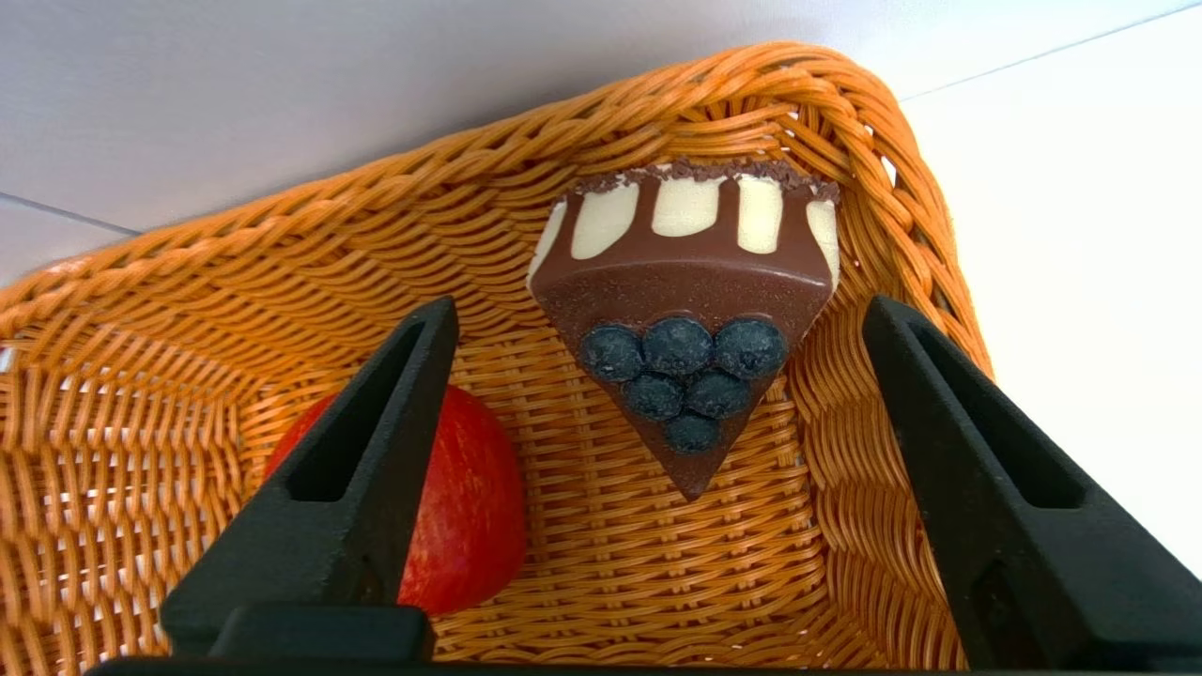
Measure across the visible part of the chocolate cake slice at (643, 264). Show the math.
Real size ≈ 7.2 cm
Edge pixels: (554, 206), (786, 358)
Size in the image = √((786 - 554)² + (358 - 206)²) = 277 px
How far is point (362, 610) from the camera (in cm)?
6.1
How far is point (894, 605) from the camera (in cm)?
16.5
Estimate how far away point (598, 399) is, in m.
0.227
